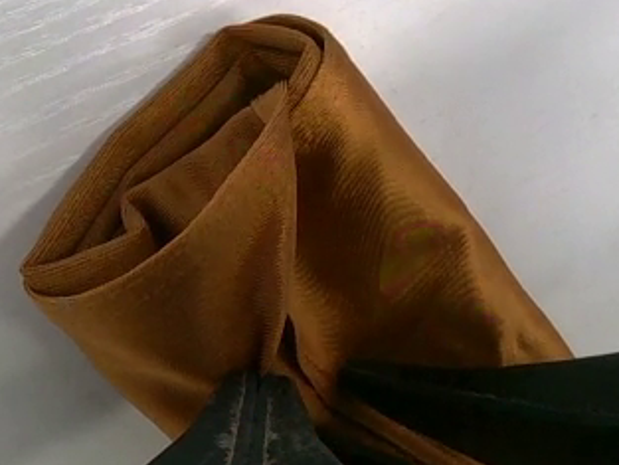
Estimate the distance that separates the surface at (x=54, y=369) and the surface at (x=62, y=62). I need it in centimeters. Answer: 6.1 centimeters
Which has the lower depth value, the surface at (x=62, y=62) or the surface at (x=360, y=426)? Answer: The surface at (x=62, y=62)
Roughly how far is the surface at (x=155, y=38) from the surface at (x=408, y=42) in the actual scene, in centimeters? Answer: 6.6 centimeters
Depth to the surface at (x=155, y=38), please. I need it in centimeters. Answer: 15.6 centimeters
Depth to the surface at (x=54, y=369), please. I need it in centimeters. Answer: 15.7 centimeters
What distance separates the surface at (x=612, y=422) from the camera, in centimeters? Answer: 12.8 centimeters
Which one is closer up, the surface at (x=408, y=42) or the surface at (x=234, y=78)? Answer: The surface at (x=234, y=78)
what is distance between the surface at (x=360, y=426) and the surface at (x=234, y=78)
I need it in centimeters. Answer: 8.3 centimeters
